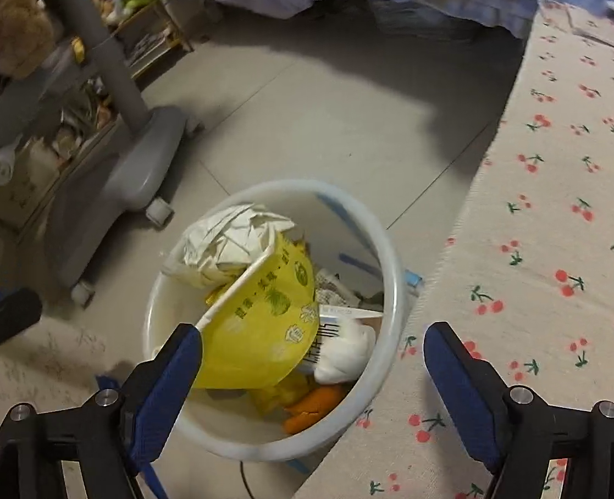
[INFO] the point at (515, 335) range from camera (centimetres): 13.2
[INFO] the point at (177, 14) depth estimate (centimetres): 124.4
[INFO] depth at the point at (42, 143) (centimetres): 113.6
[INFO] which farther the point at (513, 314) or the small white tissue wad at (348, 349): small white tissue wad at (348, 349)
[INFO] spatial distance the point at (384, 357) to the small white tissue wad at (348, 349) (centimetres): 7.4
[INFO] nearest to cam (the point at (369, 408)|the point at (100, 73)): point at (369, 408)
